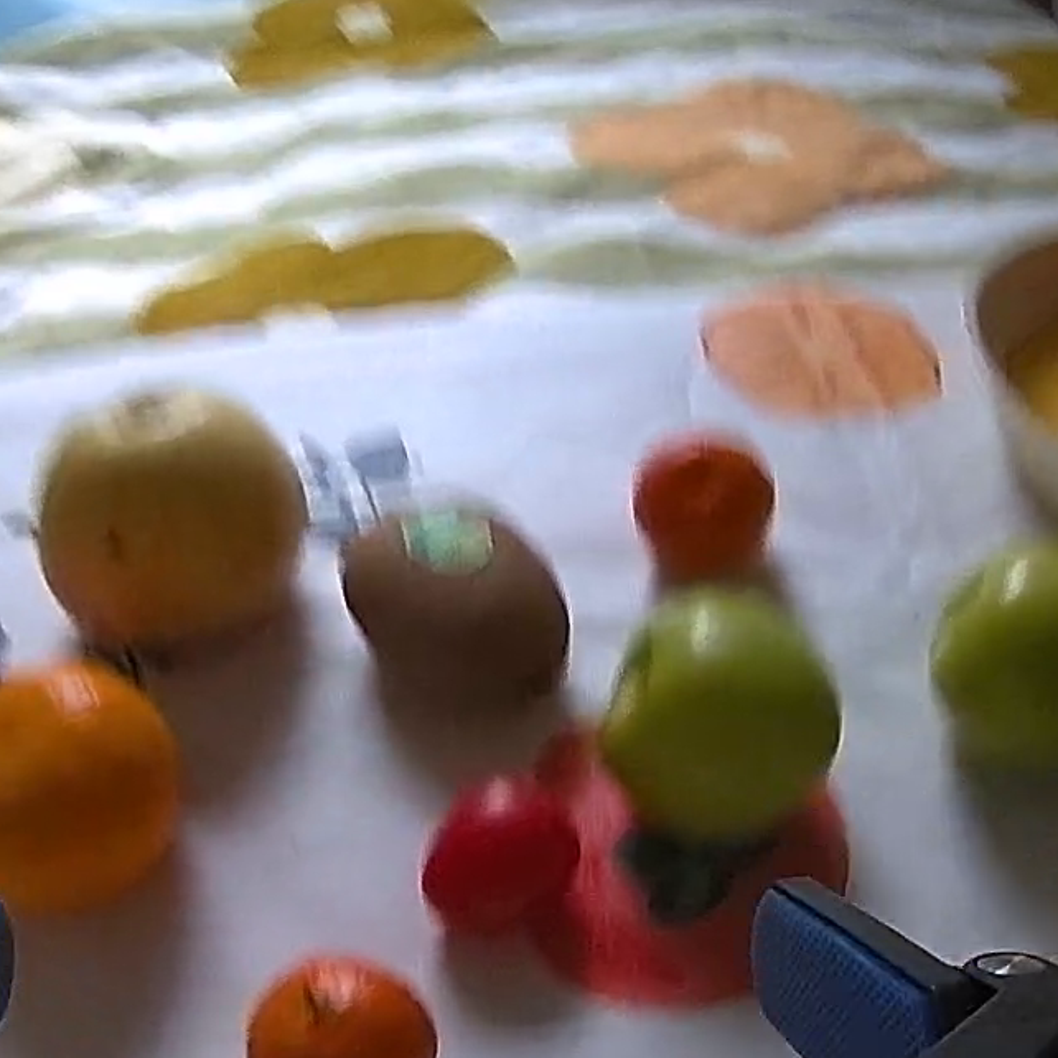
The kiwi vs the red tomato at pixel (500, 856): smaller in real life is the red tomato.
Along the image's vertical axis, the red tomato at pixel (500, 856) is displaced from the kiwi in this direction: down.
